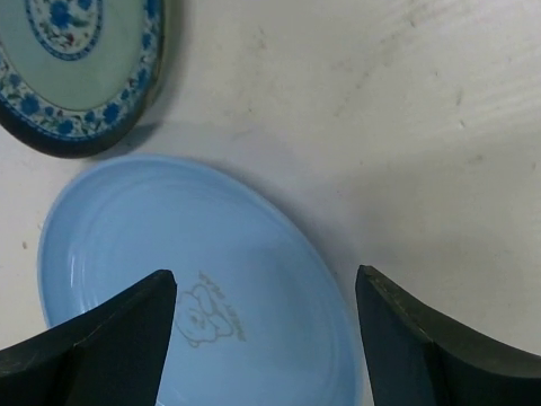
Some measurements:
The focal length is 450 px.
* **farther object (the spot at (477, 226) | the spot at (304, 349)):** spot at (304, 349)
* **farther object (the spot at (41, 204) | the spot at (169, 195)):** spot at (41, 204)
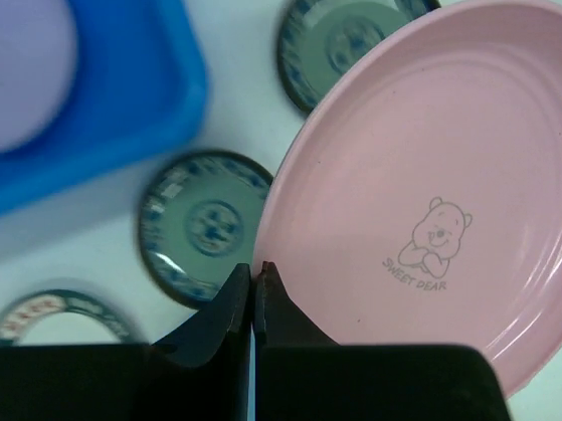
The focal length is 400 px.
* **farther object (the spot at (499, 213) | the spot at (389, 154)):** spot at (499, 213)
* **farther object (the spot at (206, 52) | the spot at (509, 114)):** spot at (206, 52)
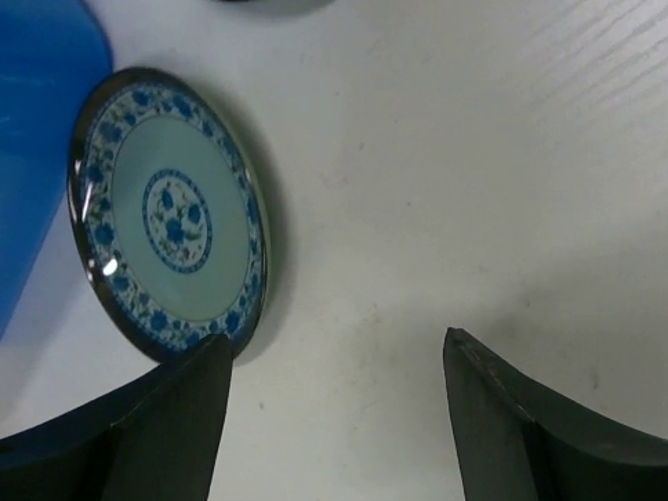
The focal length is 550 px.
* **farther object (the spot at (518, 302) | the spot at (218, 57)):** spot at (218, 57)
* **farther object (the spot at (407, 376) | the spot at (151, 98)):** spot at (151, 98)
